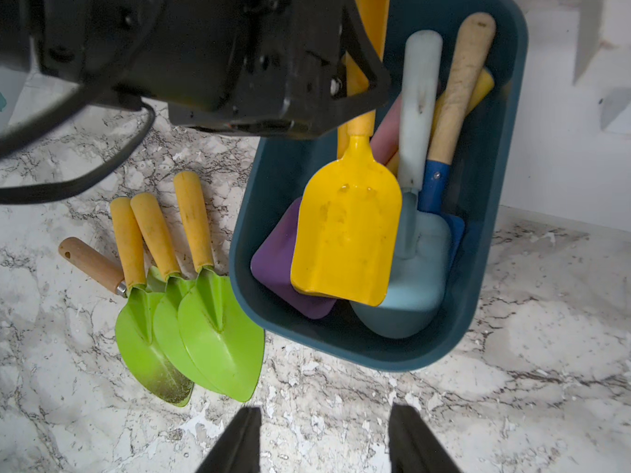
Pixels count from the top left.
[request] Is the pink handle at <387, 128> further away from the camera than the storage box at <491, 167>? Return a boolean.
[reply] True
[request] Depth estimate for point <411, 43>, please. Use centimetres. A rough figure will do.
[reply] 22cm.
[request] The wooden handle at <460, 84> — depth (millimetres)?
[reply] 212mm.
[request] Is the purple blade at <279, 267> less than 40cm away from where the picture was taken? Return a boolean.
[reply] True
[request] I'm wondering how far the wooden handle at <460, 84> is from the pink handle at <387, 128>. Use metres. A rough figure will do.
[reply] 0.06m.
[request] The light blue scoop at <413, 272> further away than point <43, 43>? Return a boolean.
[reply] True
